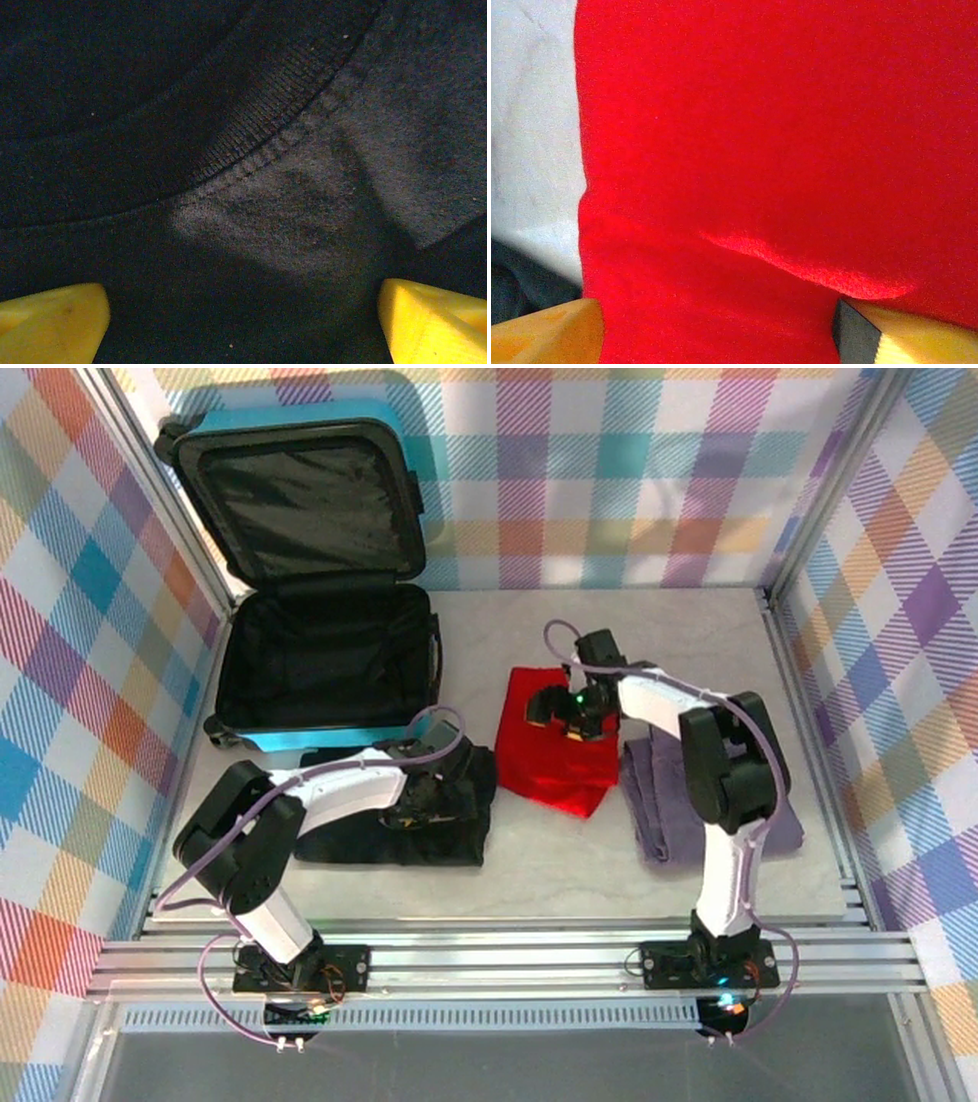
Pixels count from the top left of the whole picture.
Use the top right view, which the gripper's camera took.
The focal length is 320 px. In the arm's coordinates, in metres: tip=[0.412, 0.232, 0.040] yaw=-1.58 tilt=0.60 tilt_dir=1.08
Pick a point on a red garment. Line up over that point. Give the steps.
Red garment: at (784, 121)
Going straight down, the gripper lands at: (747, 289)
Error right in the picture ≈ 0.011 m
Error up in the picture ≈ 0.055 m
Picture right, in the arm's axes = (cos(yaw), sin(yaw)) = (cos(-1.58), sin(-1.58)) = (-0.009, -1.000)
Picture up, in the arm's axes = (-sin(yaw), cos(yaw)) = (1.000, -0.009)
Move = error right × picture right + error up × picture up = 0.011 × (-0.009, -1.000) + 0.055 × (1.000, -0.009) = (0.055, -0.011) m
Goal = tip + move = (0.412, 0.232) + (0.055, -0.011) = (0.467, 0.221) m
Length of the move = √(0.055² + (-0.011)²) = 0.056 m
Lined up already (within 0.02 m)? 0.056 ≥ 0.02, so no
